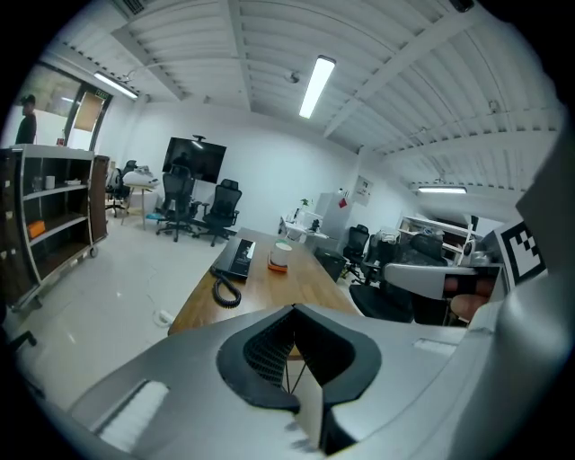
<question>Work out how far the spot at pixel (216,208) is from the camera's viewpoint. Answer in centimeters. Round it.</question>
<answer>227 centimeters</answer>
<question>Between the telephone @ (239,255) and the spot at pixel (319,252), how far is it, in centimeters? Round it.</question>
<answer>169 centimeters</answer>
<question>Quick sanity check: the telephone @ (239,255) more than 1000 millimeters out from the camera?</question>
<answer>no</answer>
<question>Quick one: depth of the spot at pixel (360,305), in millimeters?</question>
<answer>884 millimeters</answer>
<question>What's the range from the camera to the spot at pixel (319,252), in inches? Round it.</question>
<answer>80 inches</answer>
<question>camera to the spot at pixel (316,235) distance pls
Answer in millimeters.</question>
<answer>1760 millimeters</answer>
